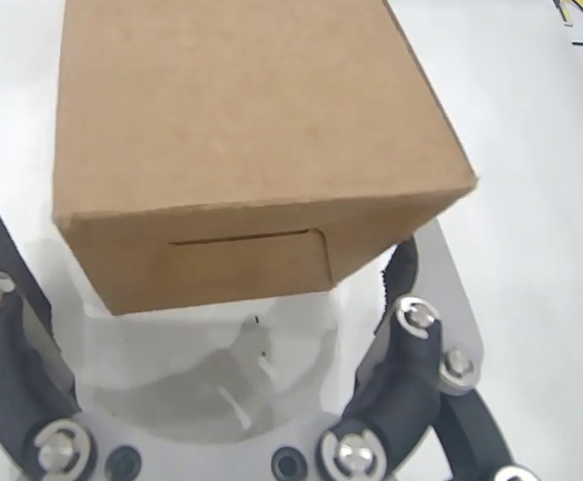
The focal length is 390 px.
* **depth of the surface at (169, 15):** 7.7 centimeters
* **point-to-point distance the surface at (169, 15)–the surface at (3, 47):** 14.2 centimeters
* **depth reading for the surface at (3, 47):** 15.3 centimeters
